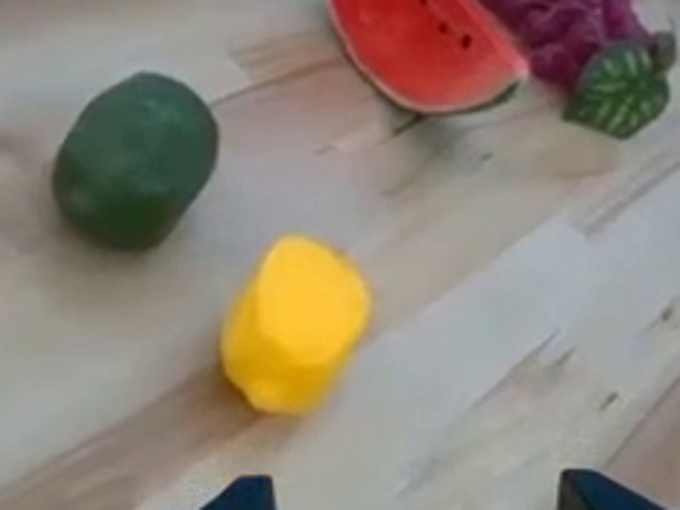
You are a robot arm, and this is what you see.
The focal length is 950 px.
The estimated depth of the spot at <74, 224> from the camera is 33.6 cm.
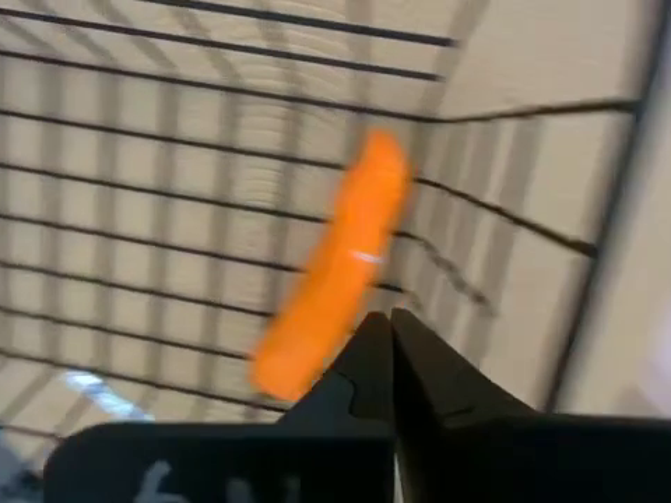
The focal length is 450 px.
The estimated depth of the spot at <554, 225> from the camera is 19.9 cm.
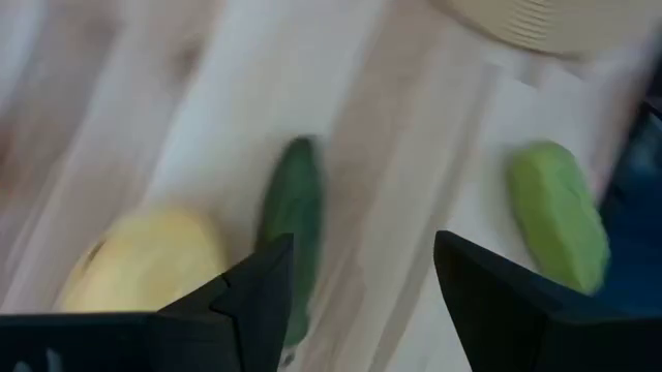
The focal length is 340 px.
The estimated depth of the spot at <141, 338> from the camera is 3.6 cm.
